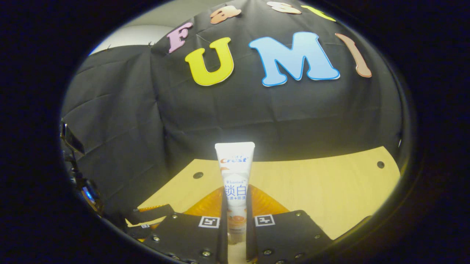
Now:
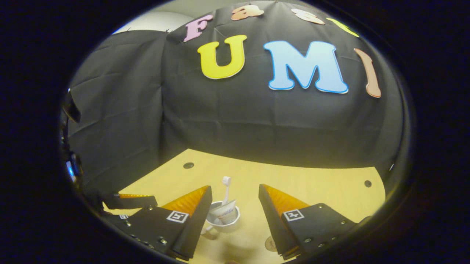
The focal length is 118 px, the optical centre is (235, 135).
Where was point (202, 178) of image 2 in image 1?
[213, 185]
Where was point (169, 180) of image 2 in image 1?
[182, 192]
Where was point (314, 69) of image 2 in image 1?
[303, 60]
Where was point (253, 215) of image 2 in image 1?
hidden
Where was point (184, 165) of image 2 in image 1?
[194, 176]
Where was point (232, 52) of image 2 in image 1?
[219, 57]
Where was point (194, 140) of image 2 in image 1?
[199, 150]
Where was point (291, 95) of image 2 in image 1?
[286, 88]
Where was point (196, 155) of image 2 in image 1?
[203, 164]
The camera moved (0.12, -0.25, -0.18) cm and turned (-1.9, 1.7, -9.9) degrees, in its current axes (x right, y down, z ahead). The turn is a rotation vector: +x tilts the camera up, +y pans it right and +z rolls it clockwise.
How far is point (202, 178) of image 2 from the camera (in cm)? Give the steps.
In image 1: (213, 185)
Lens distortion: too large to triangulate
Estimated depth ≈ 42.7 cm
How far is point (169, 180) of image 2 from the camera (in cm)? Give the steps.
In image 1: (182, 192)
Lens distortion: too large to triangulate
Estimated depth ≈ 39.3 cm
